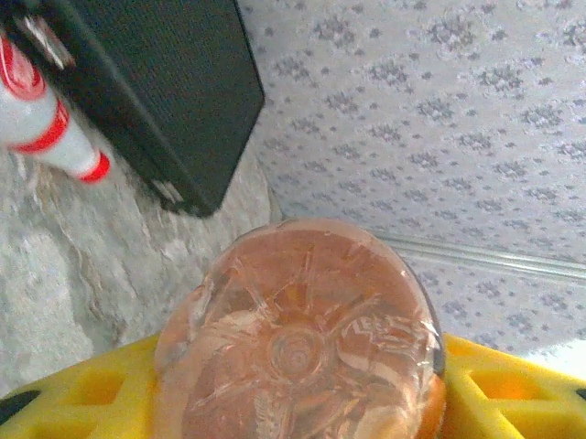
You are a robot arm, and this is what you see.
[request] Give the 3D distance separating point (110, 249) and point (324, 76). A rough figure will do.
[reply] 340 millimetres
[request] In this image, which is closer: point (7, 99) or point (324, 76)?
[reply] point (7, 99)
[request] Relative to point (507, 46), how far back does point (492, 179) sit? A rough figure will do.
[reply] 209 millimetres
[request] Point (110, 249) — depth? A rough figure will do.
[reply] 353 millimetres
